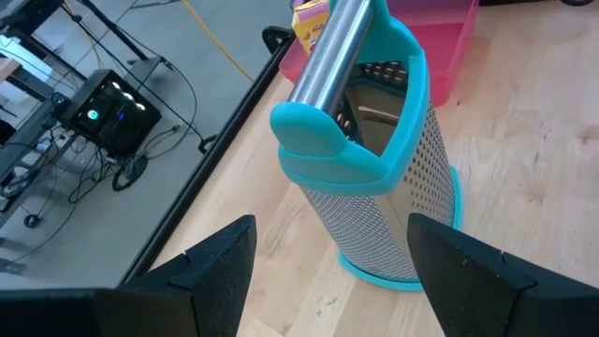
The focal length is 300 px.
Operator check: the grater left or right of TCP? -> right
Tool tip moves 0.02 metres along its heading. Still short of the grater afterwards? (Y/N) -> Y
